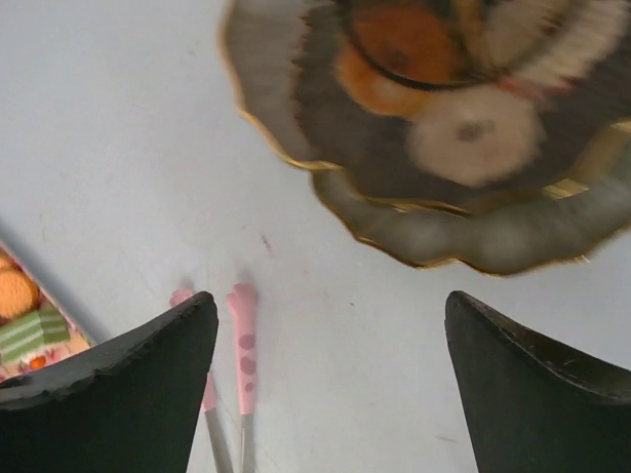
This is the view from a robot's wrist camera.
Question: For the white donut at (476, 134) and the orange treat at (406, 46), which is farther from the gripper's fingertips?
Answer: The orange treat

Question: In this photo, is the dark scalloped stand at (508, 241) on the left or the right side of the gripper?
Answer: Right

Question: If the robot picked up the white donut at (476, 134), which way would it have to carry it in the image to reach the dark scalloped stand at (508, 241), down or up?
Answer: Down

